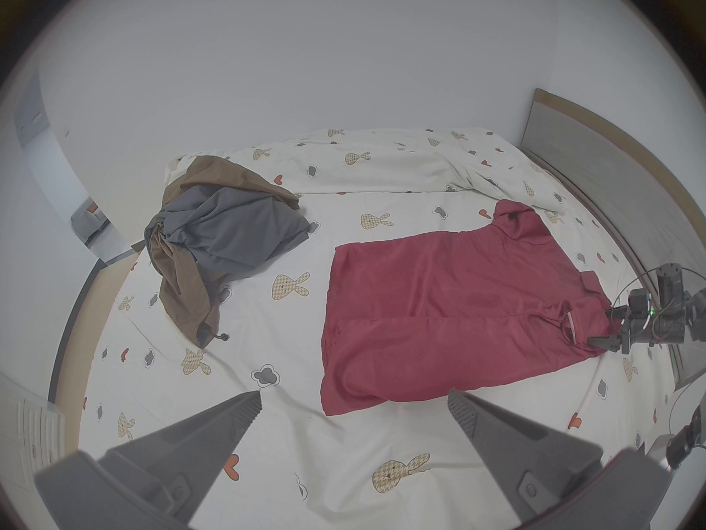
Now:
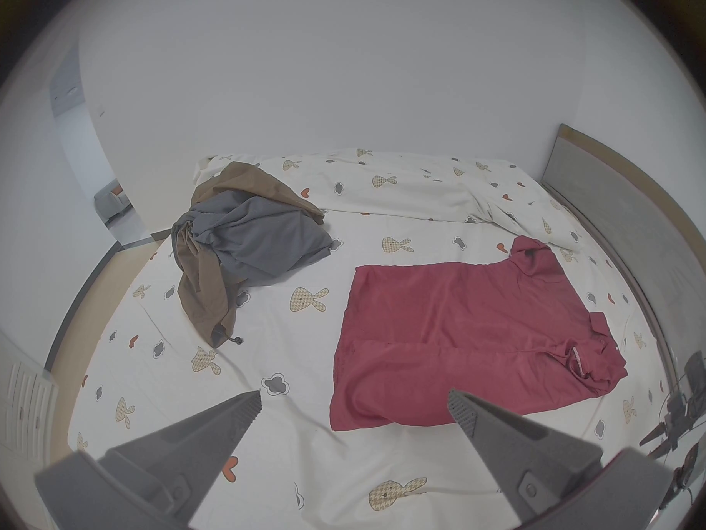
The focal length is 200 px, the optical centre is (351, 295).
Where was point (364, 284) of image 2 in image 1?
[345, 263]
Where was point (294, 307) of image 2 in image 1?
[277, 295]
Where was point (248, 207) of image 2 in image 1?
[217, 199]
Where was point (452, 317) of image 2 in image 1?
[438, 287]
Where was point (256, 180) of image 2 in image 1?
[222, 171]
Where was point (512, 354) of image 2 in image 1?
[504, 319]
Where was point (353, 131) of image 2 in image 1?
[322, 112]
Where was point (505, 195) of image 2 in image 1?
[484, 162]
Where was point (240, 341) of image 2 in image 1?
[226, 337]
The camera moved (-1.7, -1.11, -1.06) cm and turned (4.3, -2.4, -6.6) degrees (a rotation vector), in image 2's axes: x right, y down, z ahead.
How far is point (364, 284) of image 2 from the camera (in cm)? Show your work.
In image 1: (345, 263)
Lens distortion: small
Without the rotation = (345, 263) rotated by (-4.3, 2.4, 6.6) degrees = (356, 278)
Disparity in x = 356 − 364 = -8 px, too small to triangulate
Depth ≈ 40.3 cm
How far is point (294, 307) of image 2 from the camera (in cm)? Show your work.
In image 1: (277, 295)
Lens distortion: small
Without the rotation = (277, 295) rotated by (-4.3, 2.4, 6.6) degrees = (286, 302)
Disparity in x = 286 − 294 = -8 px, too small to triangulate
Depth ≈ 40.0 cm
